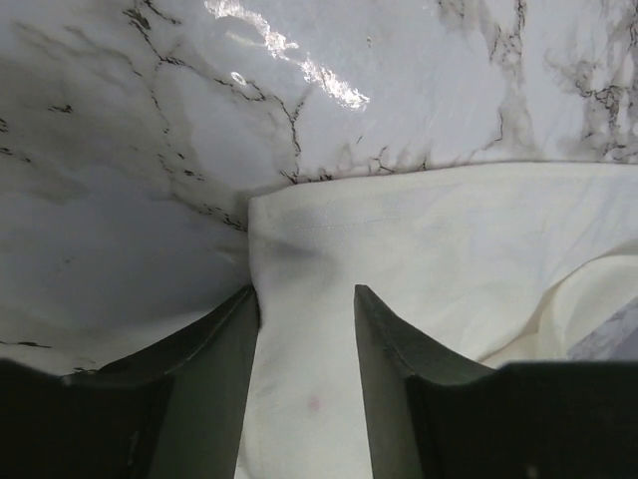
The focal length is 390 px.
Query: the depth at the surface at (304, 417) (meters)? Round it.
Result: That's 0.20 m.
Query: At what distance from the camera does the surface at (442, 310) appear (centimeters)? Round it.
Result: Around 24 cm.
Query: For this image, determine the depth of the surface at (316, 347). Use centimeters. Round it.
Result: Approximately 18 cm.
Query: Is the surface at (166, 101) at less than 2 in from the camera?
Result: no
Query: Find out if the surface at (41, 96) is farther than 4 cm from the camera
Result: yes
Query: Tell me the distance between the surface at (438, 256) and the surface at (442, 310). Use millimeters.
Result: Roughly 52 mm.
